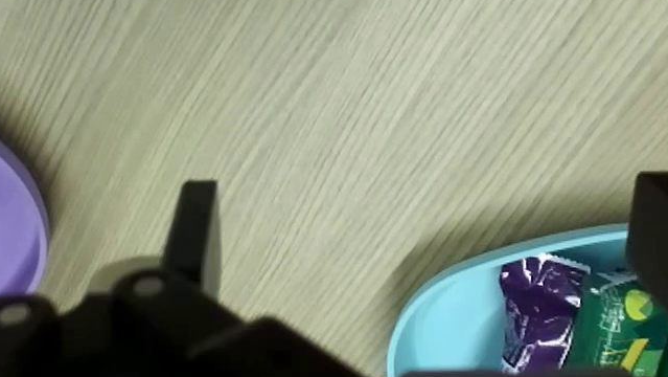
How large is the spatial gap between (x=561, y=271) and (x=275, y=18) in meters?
0.187

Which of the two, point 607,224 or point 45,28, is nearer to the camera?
point 45,28

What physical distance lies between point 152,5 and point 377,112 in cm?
12.3

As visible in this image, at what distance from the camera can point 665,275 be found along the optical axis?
0.494 ft

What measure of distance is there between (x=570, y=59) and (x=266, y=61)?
0.145m

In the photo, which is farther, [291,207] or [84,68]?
[291,207]

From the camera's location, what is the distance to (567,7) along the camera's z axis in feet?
1.166

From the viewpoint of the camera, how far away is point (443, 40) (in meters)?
0.363

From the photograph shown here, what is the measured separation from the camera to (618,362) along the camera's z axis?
1.227ft

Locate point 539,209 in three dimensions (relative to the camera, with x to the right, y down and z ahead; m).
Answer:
(0.105, 0.010, 0.401)

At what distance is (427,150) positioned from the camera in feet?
1.274

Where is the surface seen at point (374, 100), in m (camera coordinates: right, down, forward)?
(0.020, -0.044, 0.377)

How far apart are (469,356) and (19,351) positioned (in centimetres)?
36.8

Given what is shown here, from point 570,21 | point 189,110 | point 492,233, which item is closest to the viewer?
point 570,21

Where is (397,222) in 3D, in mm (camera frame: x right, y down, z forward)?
(33, 17, 407)

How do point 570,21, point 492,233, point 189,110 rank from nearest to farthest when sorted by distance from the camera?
point 570,21, point 189,110, point 492,233

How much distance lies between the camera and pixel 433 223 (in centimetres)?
40.6

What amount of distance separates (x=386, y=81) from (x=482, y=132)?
55 millimetres

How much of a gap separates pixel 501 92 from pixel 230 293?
18.2 cm

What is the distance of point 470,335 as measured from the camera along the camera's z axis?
1.421 feet

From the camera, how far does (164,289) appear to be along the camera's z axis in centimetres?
11.1

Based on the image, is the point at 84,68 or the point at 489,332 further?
the point at 489,332

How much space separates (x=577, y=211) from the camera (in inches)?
15.76
